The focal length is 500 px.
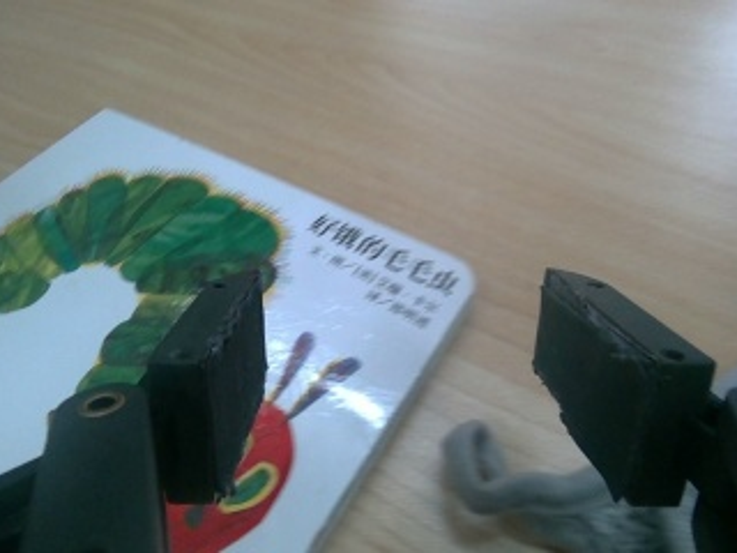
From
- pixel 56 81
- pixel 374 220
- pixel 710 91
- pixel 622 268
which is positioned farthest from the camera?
pixel 56 81

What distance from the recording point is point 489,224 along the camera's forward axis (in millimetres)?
172

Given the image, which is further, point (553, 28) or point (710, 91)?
point (553, 28)

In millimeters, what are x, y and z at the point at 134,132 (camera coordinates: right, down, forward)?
(-95, -59, 201)

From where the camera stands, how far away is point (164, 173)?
184 mm

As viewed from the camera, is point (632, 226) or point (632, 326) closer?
point (632, 326)

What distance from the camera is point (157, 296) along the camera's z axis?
0.15 meters

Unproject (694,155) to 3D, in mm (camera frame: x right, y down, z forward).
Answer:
(118, -44, 182)

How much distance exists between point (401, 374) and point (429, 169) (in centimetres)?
9.3

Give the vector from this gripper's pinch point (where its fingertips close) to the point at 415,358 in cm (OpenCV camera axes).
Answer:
(0.6, 1.3, 2.0)

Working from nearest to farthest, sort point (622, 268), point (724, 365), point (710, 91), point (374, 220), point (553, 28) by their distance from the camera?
point (724, 365)
point (622, 268)
point (374, 220)
point (710, 91)
point (553, 28)

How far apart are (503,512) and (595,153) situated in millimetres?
135

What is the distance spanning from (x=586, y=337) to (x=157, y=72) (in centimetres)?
26.0

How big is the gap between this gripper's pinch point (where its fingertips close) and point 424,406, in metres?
0.04

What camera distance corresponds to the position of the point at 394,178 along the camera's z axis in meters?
0.19

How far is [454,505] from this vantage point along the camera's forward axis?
120 millimetres

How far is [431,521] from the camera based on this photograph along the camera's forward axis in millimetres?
118

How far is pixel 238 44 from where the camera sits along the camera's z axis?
0.27 m

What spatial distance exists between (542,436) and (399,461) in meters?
0.04

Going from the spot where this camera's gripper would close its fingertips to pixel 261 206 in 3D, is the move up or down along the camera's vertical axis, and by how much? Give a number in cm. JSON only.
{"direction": "up", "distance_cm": 3.2}

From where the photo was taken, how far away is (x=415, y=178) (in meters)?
0.19

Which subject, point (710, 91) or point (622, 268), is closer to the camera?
point (622, 268)

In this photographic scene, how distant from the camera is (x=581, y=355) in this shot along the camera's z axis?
0.08 m

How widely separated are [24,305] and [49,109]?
0.15 m

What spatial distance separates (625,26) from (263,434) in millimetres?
246

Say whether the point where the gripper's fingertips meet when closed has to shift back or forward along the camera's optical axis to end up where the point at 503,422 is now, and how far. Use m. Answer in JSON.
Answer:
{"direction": "forward", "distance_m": 0.018}

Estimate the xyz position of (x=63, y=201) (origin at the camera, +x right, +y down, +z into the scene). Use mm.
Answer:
(-112, -27, 180)
